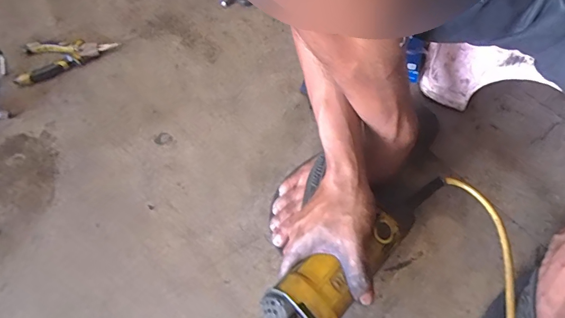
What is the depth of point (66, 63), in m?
0.64
